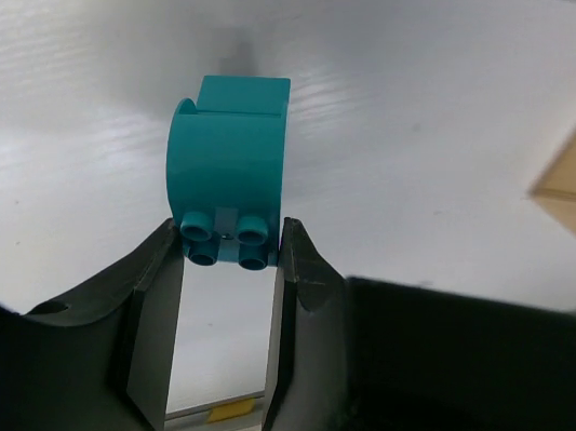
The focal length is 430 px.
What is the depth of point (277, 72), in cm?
17.7
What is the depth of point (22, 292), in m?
0.08
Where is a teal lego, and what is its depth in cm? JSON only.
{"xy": [226, 142], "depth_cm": 11.6}
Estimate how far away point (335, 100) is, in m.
0.19
